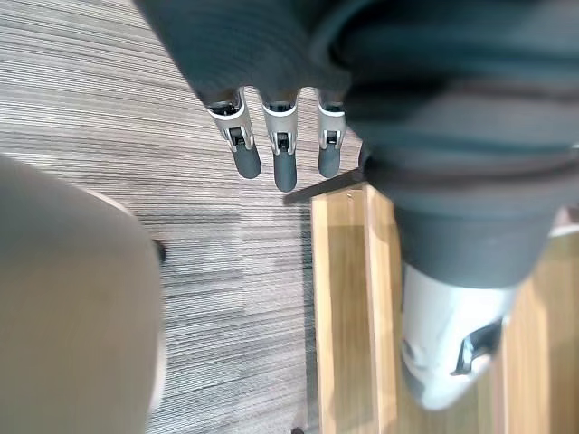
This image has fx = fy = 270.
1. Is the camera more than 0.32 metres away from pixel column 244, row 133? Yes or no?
No.
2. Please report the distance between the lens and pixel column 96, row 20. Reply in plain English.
The camera is 0.468 metres from pixel column 96, row 20.
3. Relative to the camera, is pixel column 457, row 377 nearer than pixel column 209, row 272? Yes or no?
Yes.
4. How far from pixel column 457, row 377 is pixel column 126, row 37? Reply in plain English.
Straight line: 0.661 metres.
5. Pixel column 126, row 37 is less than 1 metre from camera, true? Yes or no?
Yes.
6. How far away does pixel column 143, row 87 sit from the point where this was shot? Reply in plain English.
Its depth is about 0.499 metres.
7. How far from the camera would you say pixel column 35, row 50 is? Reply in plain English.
About 0.429 metres from the camera.
